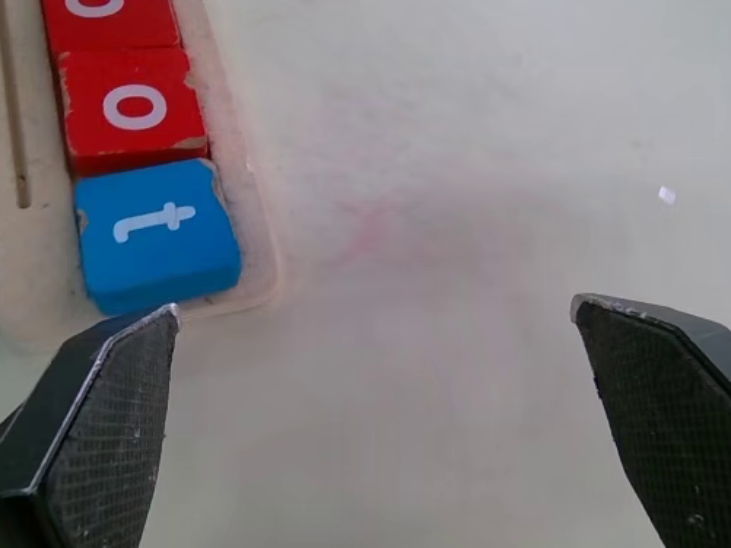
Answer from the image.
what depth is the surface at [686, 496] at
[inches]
Around 2.9in
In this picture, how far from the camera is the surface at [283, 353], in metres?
Around 0.126m
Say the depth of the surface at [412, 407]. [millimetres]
Around 127mm
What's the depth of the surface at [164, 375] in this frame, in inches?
Around 3.5in
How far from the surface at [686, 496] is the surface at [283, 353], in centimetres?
Around 7.9cm
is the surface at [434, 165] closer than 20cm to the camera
Yes
